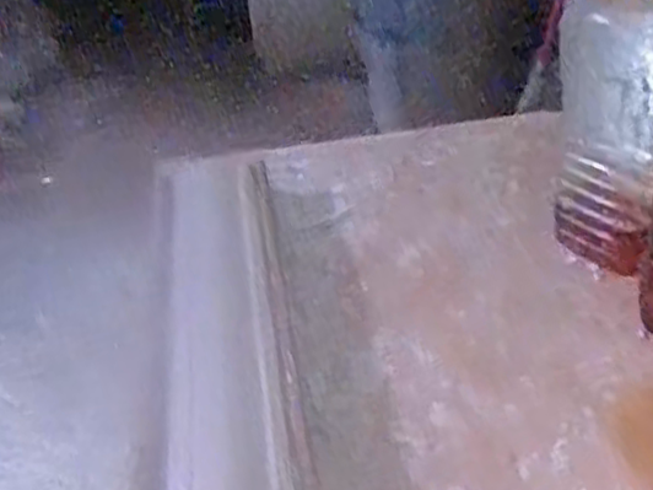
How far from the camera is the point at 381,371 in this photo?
0.82m

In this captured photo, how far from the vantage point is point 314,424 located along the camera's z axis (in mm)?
766

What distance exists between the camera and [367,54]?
2.29m

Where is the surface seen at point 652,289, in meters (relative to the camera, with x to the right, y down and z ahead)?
(0.312, 0.042, 0.831)

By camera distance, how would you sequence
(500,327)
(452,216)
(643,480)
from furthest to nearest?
(452,216) > (500,327) > (643,480)

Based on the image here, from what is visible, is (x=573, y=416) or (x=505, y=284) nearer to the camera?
(x=573, y=416)

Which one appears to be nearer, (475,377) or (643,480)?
(643,480)

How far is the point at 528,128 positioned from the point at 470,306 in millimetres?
347

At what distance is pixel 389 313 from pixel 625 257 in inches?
9.79

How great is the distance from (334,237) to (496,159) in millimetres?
255

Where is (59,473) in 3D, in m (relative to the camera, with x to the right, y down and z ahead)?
(-0.596, 0.510, 1.950)

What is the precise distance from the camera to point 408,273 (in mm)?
974

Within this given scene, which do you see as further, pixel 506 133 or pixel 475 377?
pixel 506 133

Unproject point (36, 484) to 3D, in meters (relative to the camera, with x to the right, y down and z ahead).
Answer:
(-0.637, 0.525, 1.917)

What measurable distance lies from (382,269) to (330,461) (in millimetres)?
308

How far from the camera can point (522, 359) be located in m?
0.82

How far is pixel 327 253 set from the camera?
3.307 feet

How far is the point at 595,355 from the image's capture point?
80.9 cm

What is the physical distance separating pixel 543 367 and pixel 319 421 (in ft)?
0.70

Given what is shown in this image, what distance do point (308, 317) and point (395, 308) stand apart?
99 mm

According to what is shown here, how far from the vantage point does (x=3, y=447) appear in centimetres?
200.6

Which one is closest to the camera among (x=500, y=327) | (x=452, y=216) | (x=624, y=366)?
(x=624, y=366)

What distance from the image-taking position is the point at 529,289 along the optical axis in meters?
0.93
